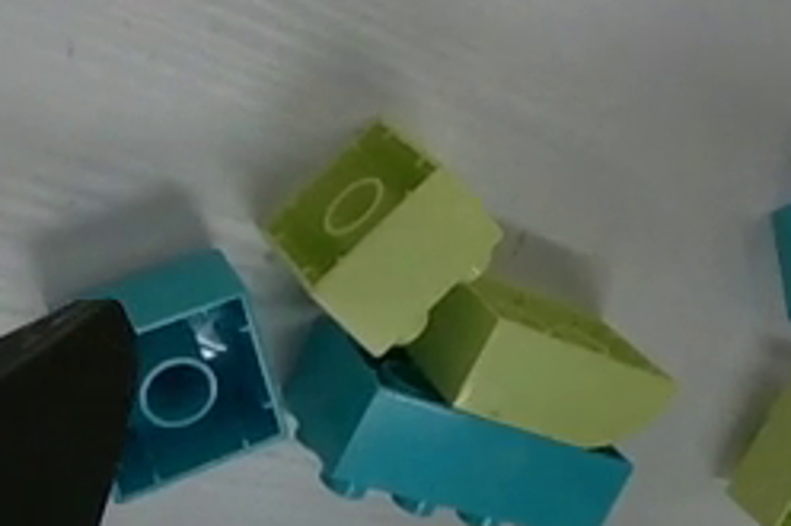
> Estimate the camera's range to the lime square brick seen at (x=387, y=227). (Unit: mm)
Maybe 211 mm.
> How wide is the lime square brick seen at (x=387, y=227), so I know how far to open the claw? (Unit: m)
Around 0.031 m, I'd say.
